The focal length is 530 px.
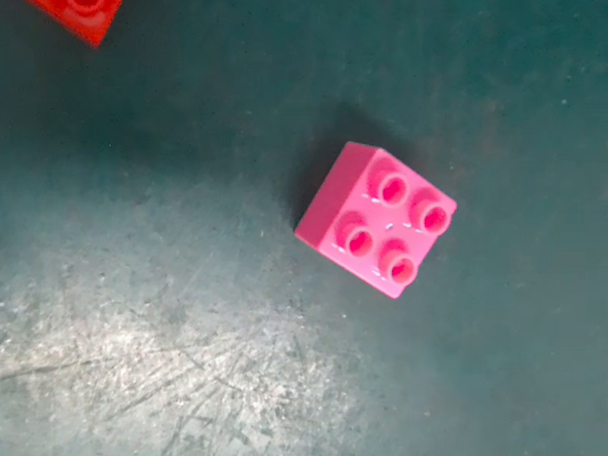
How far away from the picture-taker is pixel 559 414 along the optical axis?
22.7 cm

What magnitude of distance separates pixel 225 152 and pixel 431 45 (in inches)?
2.66

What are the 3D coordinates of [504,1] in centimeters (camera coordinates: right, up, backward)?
(5.5, 6.1, -17.9)

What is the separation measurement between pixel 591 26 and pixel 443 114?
0.052 meters

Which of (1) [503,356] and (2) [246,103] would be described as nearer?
(2) [246,103]

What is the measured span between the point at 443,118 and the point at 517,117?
1.01 inches

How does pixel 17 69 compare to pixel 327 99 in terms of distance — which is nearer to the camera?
pixel 17 69

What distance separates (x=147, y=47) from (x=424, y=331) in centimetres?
12.7

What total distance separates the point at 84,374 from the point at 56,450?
0.089 feet

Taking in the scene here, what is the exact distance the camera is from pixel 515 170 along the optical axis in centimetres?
19.4

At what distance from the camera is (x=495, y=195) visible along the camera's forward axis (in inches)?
7.61

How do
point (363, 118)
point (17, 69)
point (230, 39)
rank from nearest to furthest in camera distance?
1. point (17, 69)
2. point (230, 39)
3. point (363, 118)

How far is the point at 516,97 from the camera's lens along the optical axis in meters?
0.188

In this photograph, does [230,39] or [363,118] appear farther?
[363,118]

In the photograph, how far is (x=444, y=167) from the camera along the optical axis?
18.4cm

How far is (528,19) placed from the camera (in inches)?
7.24

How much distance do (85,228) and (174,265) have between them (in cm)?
2.9

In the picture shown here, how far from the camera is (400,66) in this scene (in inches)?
6.73

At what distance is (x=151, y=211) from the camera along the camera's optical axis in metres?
0.150

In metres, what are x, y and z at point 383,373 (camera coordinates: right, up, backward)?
(0.026, -0.049, -0.193)

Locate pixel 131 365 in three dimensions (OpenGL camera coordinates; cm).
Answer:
(-5.5, -4.1, -15.7)

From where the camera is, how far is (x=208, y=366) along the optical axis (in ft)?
0.549

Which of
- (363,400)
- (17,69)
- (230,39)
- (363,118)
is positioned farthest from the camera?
(363,400)
